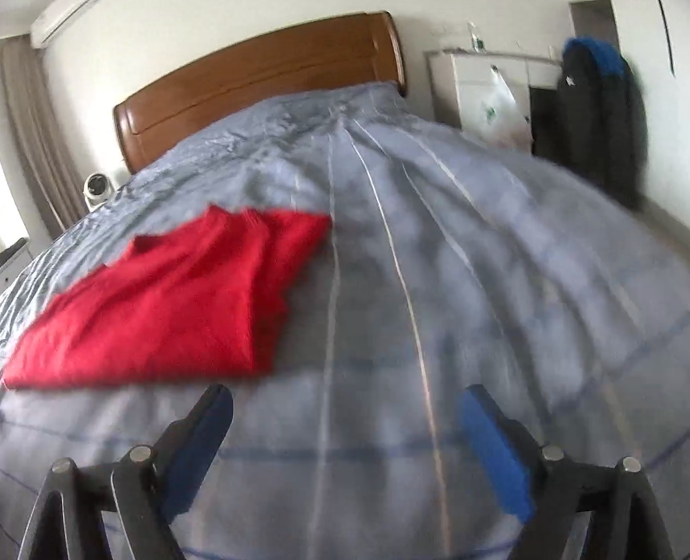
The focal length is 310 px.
### If I drew a straight line from the white cabinet near (x=482, y=90) to the wooden headboard near (x=259, y=85), how long would it be? Roughly is fine. Spell it out.
one thousand ninety-nine millimetres

### In the actual world, the spot at (x=578, y=195) is how far from the spot at (x=159, y=79)? Roughly is fine. Spell it out.
two thousand fifty-one millimetres

### From this vantage point, how far off is the wooden headboard near (x=259, y=85)? Roughly is fine. Spell it out.
one thousand three hundred seventy-one millimetres

### How far off is the white cabinet near (x=482, y=90) from whoever took this picture? Roughly is fine. Spell it out.
one thousand one hundred thirty-eight millimetres

### Which sits closer to the camera, the spot at (x=384, y=56) or the spot at (x=169, y=399), in this frame?
the spot at (x=169, y=399)

